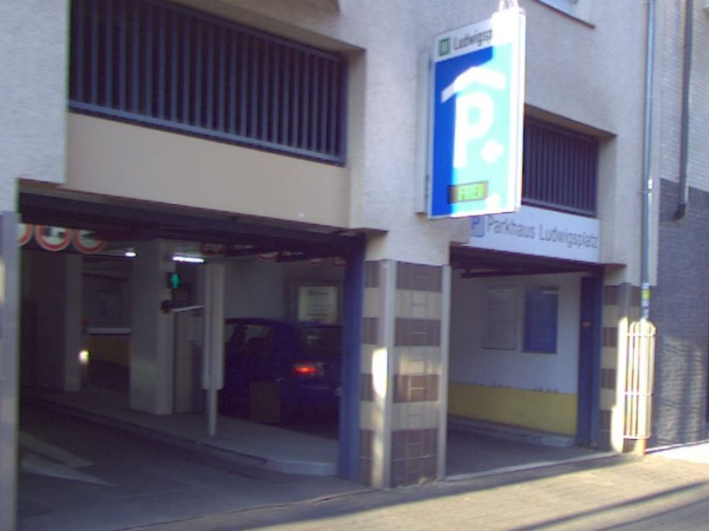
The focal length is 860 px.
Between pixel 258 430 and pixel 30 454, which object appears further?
pixel 258 430

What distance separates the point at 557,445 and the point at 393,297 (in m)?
3.93

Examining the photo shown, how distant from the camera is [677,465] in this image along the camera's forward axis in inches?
363

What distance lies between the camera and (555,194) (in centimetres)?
1156

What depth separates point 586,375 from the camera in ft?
35.3

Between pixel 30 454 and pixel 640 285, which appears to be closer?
pixel 30 454

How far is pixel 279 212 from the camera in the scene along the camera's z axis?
722 centimetres

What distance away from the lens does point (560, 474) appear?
27.4 feet

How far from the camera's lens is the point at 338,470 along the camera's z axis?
27.1ft

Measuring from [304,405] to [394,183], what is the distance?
448cm

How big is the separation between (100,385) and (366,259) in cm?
913

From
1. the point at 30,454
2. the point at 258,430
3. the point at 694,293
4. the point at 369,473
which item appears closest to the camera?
the point at 369,473

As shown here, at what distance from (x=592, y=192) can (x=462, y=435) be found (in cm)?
344

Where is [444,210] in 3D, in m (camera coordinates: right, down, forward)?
(0.81, -0.47, 7.79)

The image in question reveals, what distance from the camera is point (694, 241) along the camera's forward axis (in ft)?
37.6

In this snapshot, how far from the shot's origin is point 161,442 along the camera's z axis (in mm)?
9839

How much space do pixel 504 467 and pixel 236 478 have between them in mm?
2737

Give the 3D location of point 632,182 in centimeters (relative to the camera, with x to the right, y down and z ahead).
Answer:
(340, -98, 1042)

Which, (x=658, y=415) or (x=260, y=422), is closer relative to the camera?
(x=658, y=415)

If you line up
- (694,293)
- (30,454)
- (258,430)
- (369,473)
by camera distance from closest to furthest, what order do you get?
(369,473) → (30,454) → (258,430) → (694,293)

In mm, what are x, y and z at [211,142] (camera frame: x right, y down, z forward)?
(-1081, -901, 6859)

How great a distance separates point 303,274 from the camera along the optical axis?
15.6 metres

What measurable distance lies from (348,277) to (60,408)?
609 cm
